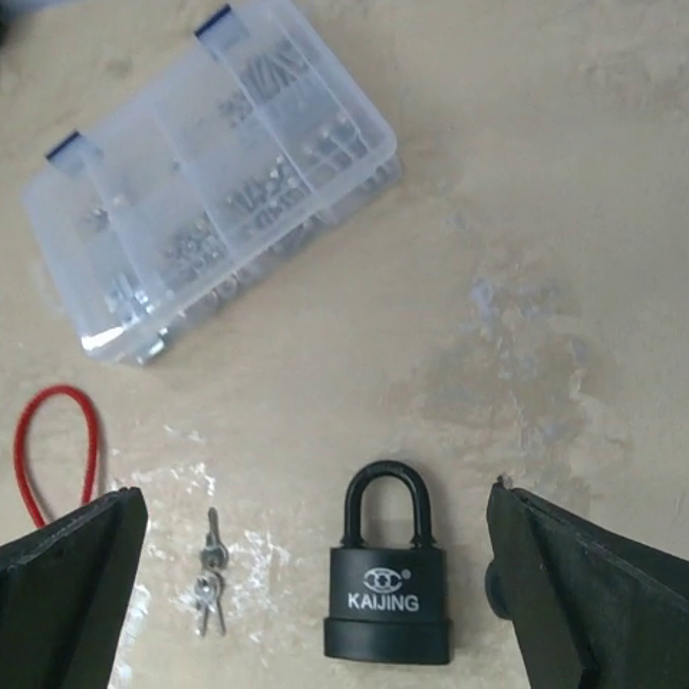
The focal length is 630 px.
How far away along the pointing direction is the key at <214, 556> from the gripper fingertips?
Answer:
90 millimeters
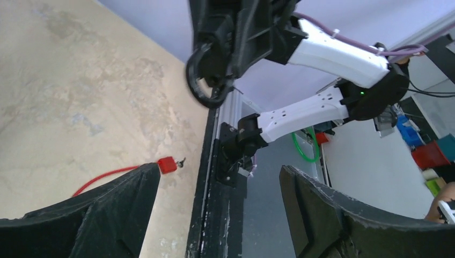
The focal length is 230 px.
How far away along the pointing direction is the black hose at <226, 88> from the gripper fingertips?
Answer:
79 millimeters
